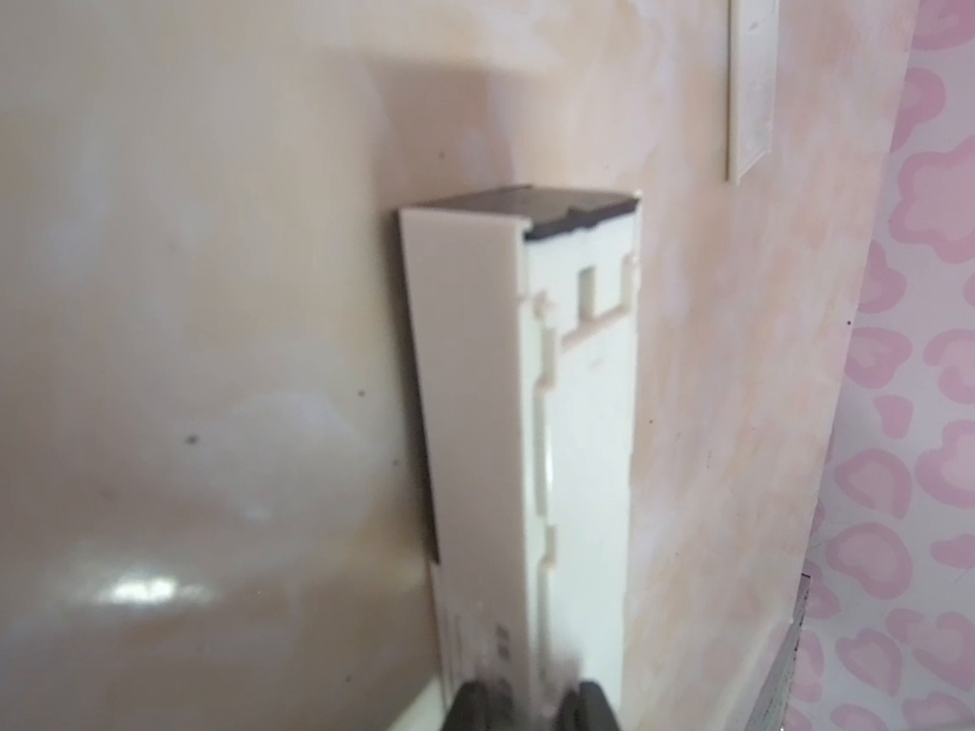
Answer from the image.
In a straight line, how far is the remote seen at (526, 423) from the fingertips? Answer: Distance is 0.053 meters.
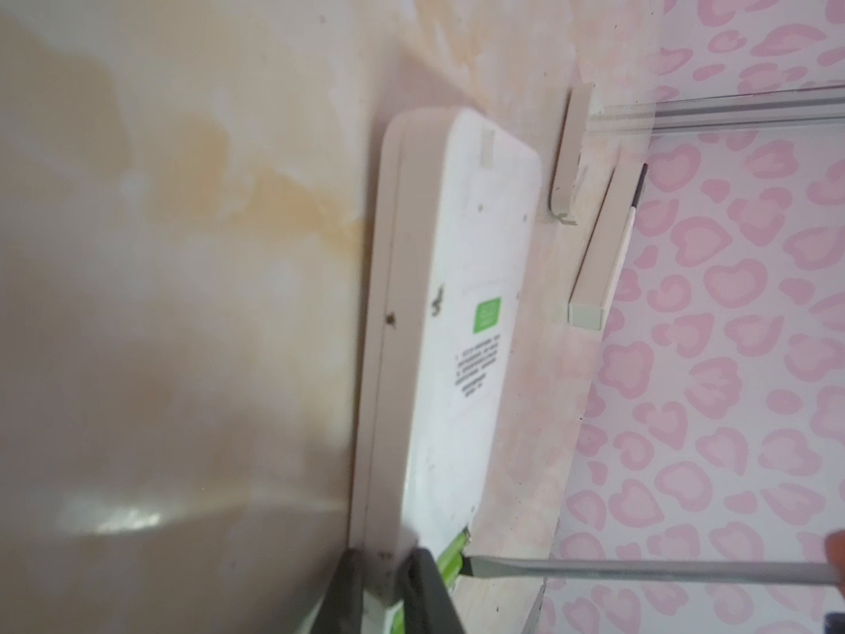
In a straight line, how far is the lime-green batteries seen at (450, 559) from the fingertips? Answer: Distance is 0.030 meters.
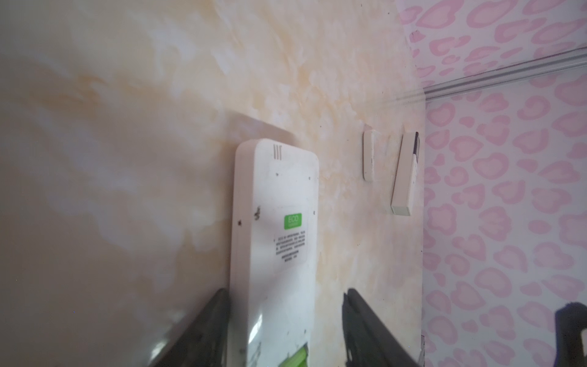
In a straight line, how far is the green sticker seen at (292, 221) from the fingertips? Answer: Distance is 0.035 meters.
